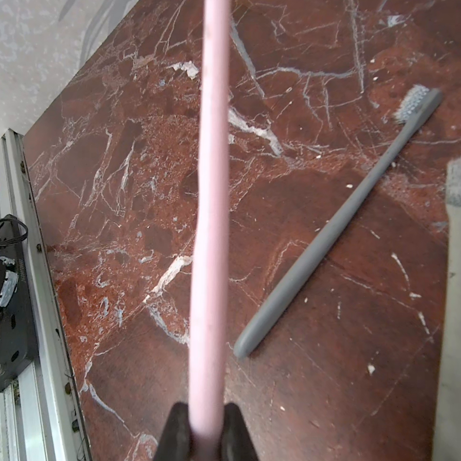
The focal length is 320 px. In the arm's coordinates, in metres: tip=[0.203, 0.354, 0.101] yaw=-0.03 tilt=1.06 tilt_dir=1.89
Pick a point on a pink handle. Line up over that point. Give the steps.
Pink handle: pixel (211, 240)
Going straight down, the gripper lands at: (296, 419)
Error right in the image ~ 0.018 m, ignoring height (the point only appears left of the landing spot because of the viewpoint)
Error up in the image ~ 0.039 m
Image right, in the arm's axes = (cos(yaw), sin(yaw)) = (cos(-0.03), sin(-0.03)) = (1.000, -0.030)
Image up, in the arm's axes = (-sin(yaw), cos(yaw)) = (0.030, 1.000)
Move = error right * image right + error up * image up = 0.018 * (1.000, -0.030) + 0.039 * (0.030, 1.000) = (0.019, 0.038) m
Goal = tip + move = (0.203, 0.354) + (0.019, 0.038) = (0.222, 0.392) m
Distance to move = sqrt(0.019**2 + 0.038**2) = 0.042 m
Lined up before the move (within 0.02 m)? 0.042 >= 0.02, so no
